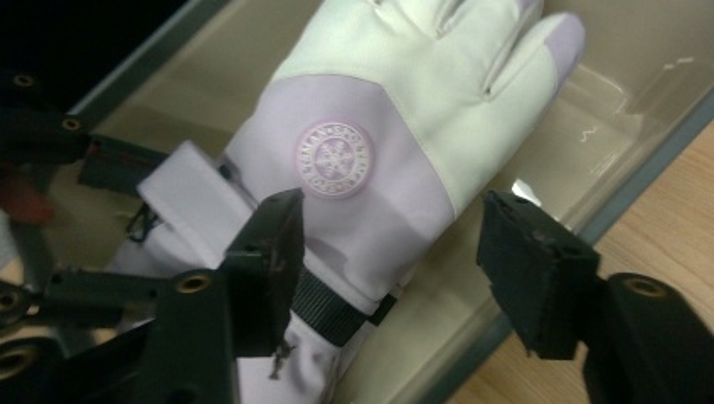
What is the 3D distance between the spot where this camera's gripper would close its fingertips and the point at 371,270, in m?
0.028

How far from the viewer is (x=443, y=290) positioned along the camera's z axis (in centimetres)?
18.1

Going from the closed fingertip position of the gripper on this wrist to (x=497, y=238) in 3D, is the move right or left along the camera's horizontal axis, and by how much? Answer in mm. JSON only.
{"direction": "right", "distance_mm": 25}

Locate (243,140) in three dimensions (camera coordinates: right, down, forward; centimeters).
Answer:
(-4.6, -2.5, 14.9)

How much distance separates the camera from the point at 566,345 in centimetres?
7.2

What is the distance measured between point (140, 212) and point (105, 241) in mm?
50

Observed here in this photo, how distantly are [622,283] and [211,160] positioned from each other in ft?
0.447

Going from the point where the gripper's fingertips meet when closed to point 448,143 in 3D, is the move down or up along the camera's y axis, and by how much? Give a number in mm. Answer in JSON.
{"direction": "up", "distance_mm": 28}

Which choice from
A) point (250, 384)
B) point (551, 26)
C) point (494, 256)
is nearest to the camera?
point (494, 256)

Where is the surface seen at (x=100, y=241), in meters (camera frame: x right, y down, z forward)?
(-0.131, 0.020, 0.185)

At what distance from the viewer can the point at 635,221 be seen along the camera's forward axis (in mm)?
173

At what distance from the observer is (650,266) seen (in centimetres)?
16.5

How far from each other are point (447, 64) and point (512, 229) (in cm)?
8.0

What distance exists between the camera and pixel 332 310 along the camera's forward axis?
0.422ft

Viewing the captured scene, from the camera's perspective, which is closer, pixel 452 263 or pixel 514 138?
pixel 514 138

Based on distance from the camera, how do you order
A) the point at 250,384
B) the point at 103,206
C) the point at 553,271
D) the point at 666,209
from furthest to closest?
the point at 103,206 → the point at 666,209 → the point at 250,384 → the point at 553,271

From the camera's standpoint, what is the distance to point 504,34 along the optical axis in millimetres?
142

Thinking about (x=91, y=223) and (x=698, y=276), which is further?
(x=91, y=223)

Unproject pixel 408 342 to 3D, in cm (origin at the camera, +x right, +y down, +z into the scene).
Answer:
(2.5, 6.8, 17.7)

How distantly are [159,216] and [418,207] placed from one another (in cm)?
10.3

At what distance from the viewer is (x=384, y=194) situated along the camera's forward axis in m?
0.142

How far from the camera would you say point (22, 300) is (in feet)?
0.341

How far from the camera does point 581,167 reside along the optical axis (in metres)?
0.185

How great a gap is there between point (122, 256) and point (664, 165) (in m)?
0.191

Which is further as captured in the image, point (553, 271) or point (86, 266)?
point (86, 266)

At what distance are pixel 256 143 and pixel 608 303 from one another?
122 mm

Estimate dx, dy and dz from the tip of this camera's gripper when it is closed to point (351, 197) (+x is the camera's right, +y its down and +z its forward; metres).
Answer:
(-0.011, -0.008, 0.028)
